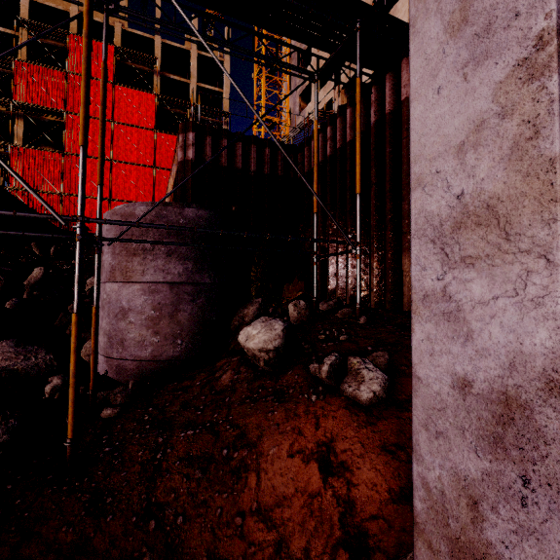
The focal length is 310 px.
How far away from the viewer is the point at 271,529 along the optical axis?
2617 millimetres

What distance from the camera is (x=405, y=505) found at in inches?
92.9

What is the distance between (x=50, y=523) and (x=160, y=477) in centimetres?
93

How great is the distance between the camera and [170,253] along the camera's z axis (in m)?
6.17

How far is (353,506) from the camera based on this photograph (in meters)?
2.50

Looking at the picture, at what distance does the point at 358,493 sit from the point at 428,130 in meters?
2.70

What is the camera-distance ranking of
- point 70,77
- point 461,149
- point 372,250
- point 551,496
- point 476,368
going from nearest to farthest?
1. point 551,496
2. point 476,368
3. point 461,149
4. point 372,250
5. point 70,77

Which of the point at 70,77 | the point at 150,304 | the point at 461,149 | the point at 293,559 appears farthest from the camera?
the point at 70,77

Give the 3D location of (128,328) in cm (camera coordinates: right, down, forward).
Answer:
(-293, 94, 616)

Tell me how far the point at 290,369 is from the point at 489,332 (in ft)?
10.7

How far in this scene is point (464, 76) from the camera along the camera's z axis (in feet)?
4.08

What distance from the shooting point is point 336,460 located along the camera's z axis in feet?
9.24

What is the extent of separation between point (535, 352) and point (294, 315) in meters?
4.92

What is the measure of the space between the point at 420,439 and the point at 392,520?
141cm

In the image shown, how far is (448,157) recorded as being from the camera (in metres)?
1.31

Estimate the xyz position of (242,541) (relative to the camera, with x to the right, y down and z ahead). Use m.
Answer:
(-0.31, 2.18, 2.62)

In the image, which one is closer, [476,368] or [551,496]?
[551,496]

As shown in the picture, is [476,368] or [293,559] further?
[293,559]

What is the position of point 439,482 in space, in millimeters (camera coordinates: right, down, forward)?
(684, 865, 1312)

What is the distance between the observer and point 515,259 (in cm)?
105

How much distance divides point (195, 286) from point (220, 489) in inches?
155

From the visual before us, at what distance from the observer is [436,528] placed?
4.33 ft
